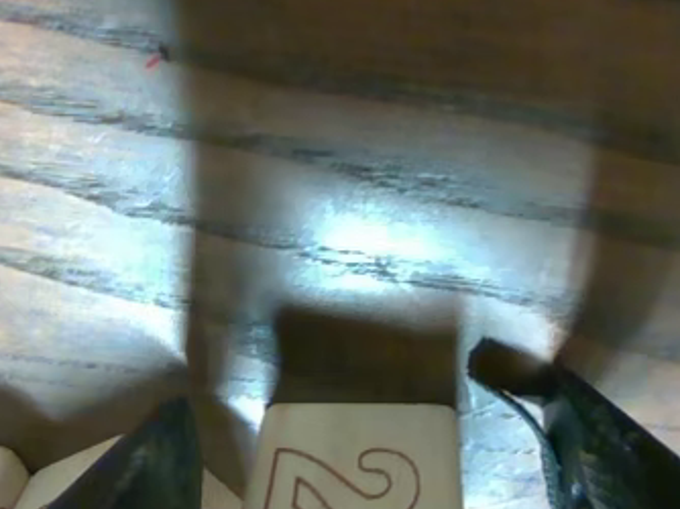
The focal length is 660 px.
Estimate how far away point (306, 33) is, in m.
0.070
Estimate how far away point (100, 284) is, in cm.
9.1
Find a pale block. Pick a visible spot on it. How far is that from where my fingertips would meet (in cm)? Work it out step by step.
Where the fingertips would meet: at (350, 437), depth ≈ 9.5 cm
Pale block: at (355, 479), depth ≈ 8.8 cm
Ahead = object depth - fingertip depth = 8.8 - 9.5 = -0.7 cm
Right of the fingertips ≈ 0.1 cm
Down from the fingertips ≈ 0.3 cm
Distance = √(ahead² + right² + down²) = √((-0.7)² + 0.1² + 0.3²) = 0.8 cm
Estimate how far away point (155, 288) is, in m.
0.091
